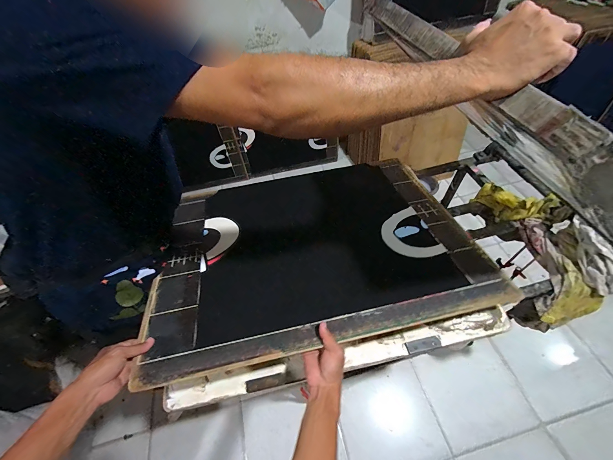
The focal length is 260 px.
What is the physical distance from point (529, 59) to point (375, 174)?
59.7 centimetres

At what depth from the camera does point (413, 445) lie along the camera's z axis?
1064 millimetres

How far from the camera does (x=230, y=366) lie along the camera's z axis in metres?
0.47

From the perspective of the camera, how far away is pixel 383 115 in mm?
312

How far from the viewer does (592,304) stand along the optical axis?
0.67m

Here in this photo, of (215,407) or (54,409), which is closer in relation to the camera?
(54,409)

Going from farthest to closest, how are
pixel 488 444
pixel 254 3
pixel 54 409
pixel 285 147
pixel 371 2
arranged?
pixel 285 147, pixel 254 3, pixel 488 444, pixel 371 2, pixel 54 409

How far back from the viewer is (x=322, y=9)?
1.48m

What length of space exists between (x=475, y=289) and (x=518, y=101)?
1.350ft

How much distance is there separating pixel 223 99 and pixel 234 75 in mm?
28

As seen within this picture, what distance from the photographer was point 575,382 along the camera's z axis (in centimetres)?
118.7

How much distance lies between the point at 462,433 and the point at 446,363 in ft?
0.87

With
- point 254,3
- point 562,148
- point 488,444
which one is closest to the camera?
point 562,148

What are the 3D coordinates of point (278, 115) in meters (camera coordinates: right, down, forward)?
(-0.032, -0.130, 0.299)

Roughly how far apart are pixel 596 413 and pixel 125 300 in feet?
5.95

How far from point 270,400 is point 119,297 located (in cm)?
91.2

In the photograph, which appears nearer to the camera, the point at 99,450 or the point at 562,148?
the point at 562,148

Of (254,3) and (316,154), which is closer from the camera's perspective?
(254,3)

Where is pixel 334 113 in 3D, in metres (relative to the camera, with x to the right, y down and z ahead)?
(0.032, -0.133, 0.301)

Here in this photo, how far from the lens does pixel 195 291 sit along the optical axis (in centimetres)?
59.2

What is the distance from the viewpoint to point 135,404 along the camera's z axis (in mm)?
1225

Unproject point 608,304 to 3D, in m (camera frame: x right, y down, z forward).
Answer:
(1.767, 0.435, 1.541)

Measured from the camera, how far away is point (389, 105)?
303 millimetres
